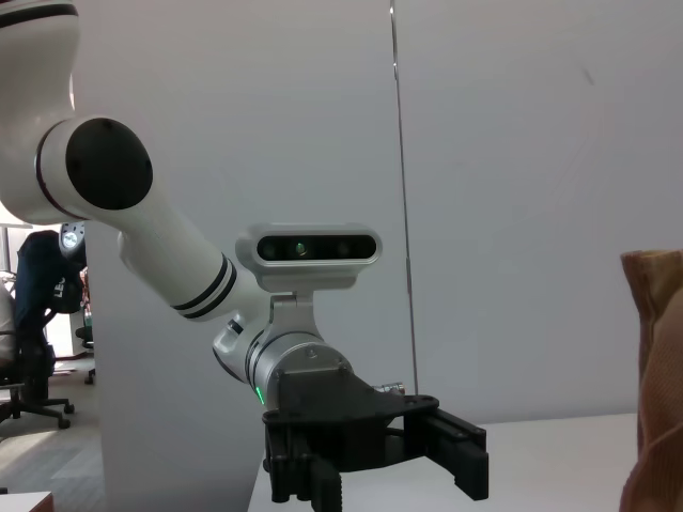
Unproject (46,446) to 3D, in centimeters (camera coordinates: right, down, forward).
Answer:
(-128.8, 83.2, 286.8)

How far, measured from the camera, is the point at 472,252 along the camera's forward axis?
802 mm

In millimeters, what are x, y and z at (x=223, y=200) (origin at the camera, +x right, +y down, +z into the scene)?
(-143, -68, 791)

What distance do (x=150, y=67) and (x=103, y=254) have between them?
0.756ft

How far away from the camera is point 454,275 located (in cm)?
80.2

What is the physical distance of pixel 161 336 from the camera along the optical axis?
785mm

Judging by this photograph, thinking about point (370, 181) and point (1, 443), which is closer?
point (370, 181)

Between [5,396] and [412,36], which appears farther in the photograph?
[5,396]

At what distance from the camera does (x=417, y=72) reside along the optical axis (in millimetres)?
790

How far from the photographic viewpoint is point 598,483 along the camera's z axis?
62.8 cm

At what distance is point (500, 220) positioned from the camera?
2.627 feet

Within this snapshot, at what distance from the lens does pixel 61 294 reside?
3.255 meters

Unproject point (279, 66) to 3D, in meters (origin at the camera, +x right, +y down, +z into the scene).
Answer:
(-0.075, -0.228, 0.786)

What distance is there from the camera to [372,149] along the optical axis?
31.18 inches

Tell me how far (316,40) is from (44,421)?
3.047 metres

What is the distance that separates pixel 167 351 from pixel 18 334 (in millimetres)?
2847

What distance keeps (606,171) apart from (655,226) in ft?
0.299

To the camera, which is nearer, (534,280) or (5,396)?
(534,280)

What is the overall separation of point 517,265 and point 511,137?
158 millimetres

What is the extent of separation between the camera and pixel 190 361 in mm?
787

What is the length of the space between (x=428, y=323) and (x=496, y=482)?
0.217m
